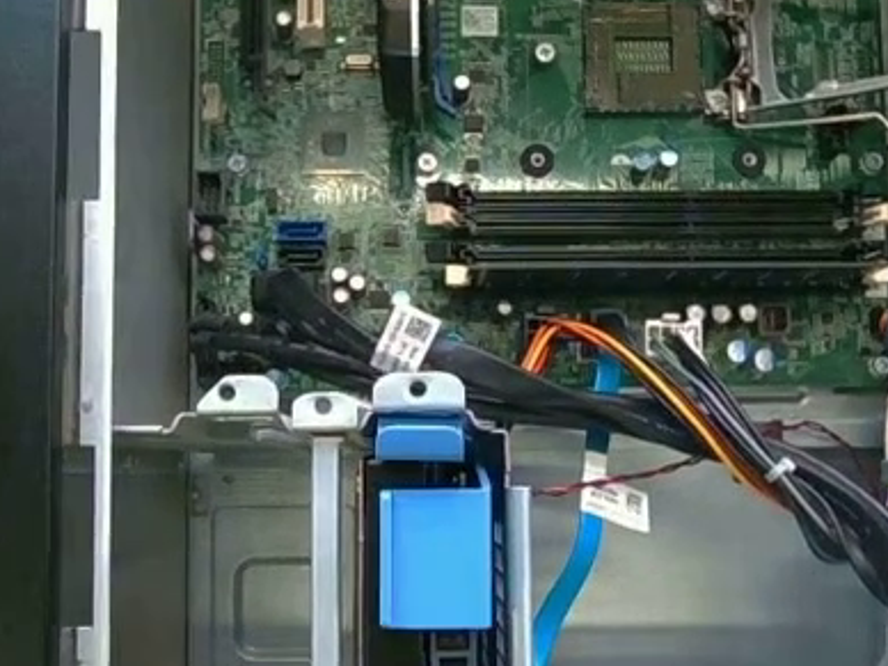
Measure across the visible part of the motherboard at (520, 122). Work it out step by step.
Real span ~ 24.2 cm
Opposite edges: (200, 122), (879, 122)
Span in the image = 879 - 200 = 679 px
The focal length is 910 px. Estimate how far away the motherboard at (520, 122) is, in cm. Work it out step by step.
Distance = focal length * real span / span in the image = 910 * 24.2 / 679 = 32.4 cm
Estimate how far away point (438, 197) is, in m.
0.306
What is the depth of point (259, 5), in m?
0.319
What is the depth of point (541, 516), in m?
0.317
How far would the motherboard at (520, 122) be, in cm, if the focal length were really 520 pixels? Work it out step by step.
Distance = focal length * real span / span in the image = 520 * 24.2 / 679 = 18.5 cm
